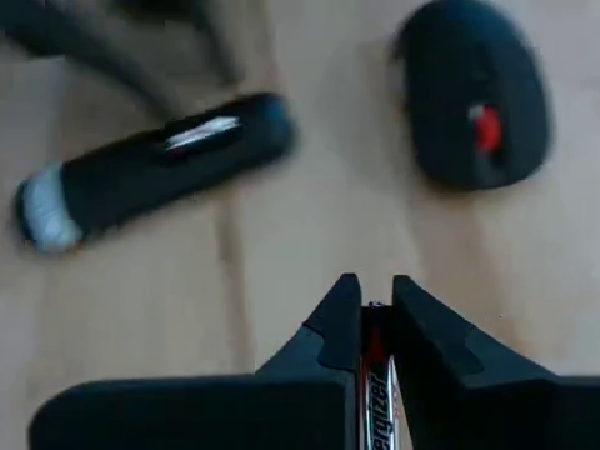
width of the remote - 0.035 meters
object length the remote - 0.133 meters
distance camera to the remote - 0.184 meters
closest to lens, the mouse or the battery - the battery
3D distance between the remote at column 150, row 169 and the battery at column 375, row 374 - 0.146 meters
